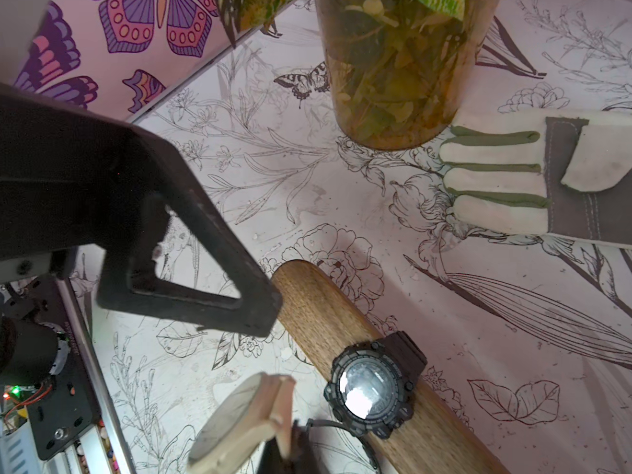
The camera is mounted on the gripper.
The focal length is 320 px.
If the black watch at <378, 370> and the cream watch at <263, 421> were accidentally swapped, on which side of the black watch at <378, 370> would the cream watch at <263, 421> then be, right or left?
right
With the origin at the black watch at <378, 370> and x increasing to the right in the image, is the cream watch at <263, 421>'s x coordinate negative or positive?
negative
